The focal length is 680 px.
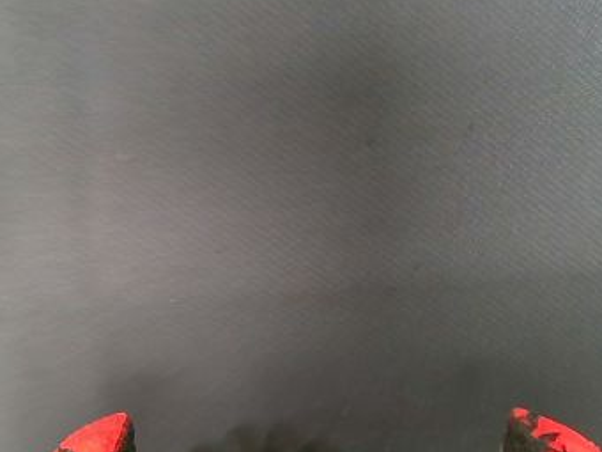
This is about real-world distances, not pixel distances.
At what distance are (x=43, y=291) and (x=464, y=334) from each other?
0.077 m

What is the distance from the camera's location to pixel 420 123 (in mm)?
119

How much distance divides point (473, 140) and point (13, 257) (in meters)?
0.081

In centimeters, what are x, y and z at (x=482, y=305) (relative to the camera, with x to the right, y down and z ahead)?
(3.4, 1.5, 12.8)

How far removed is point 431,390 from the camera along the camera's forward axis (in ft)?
0.423

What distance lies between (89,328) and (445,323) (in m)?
0.065

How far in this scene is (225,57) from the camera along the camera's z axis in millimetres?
111

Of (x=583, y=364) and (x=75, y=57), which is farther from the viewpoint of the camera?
(x=583, y=364)

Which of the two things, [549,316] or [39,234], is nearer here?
[39,234]

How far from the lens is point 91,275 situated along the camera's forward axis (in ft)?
0.373

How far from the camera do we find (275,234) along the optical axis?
0.387 feet

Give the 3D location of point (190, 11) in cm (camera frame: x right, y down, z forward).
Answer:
(-1.8, -3.4, 10.9)

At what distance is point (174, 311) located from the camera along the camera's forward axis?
0.385 feet

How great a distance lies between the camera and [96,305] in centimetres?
11.5

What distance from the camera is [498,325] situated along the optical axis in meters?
0.130

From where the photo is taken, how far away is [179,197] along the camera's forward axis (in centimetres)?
11.4

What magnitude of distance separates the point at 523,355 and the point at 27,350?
0.092 metres

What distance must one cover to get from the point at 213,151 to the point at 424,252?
0.137ft

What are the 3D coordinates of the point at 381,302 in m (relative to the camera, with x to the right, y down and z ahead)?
(0.014, 0.014, 0.124)

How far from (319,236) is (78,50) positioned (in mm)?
50
